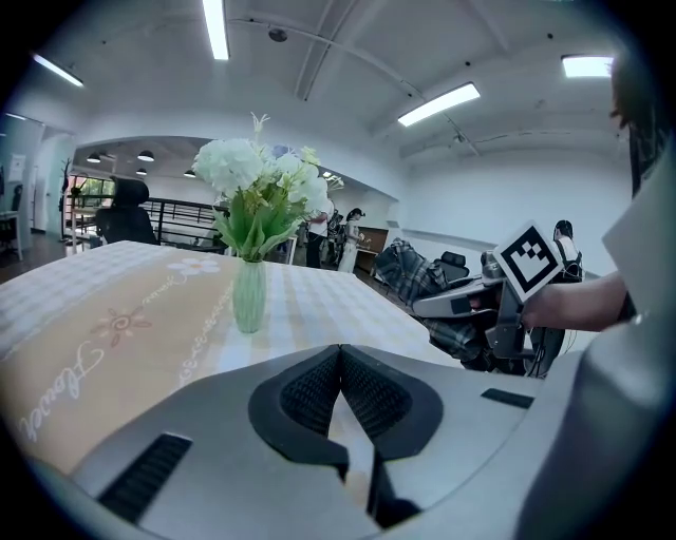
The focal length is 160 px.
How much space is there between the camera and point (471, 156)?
2249 millimetres

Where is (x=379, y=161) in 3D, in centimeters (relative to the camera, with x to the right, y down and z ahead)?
(97.0, -256.3, 330.6)

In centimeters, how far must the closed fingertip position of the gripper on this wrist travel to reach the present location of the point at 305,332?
23.1

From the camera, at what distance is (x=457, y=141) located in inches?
75.48

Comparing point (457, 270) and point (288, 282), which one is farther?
point (457, 270)

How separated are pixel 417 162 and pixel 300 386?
15.961 feet

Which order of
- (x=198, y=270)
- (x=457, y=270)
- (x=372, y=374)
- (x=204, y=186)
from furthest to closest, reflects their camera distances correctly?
(x=204, y=186) > (x=457, y=270) > (x=198, y=270) > (x=372, y=374)

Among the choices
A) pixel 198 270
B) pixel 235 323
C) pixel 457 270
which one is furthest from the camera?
pixel 457 270

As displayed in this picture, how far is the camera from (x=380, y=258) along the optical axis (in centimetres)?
24.7

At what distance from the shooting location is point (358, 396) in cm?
8.2

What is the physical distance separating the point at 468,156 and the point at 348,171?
2582mm

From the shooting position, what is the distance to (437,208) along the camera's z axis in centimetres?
299.9

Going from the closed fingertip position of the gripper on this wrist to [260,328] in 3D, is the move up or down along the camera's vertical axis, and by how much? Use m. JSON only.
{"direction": "down", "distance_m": 0.063}

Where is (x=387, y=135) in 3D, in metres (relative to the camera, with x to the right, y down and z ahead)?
(1.110, -3.092, 2.951)

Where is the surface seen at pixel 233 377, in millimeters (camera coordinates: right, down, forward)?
(-51, 52, 61)

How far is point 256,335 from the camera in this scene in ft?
0.86

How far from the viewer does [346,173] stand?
10.371ft

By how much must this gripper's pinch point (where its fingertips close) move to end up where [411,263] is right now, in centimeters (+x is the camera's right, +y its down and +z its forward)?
(9.8, -6.3, 11.2)

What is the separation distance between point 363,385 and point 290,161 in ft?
0.65

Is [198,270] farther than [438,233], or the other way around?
[438,233]

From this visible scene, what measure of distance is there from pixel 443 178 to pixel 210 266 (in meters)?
4.14

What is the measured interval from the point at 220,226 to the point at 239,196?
0.161ft

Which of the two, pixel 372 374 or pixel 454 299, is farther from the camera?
pixel 454 299

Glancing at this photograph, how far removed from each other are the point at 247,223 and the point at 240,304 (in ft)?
0.44

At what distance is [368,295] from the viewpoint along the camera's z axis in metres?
0.62

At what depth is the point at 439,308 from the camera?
17.9cm

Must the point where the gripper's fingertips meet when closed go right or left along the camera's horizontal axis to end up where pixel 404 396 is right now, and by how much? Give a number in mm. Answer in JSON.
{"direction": "right", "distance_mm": 19}
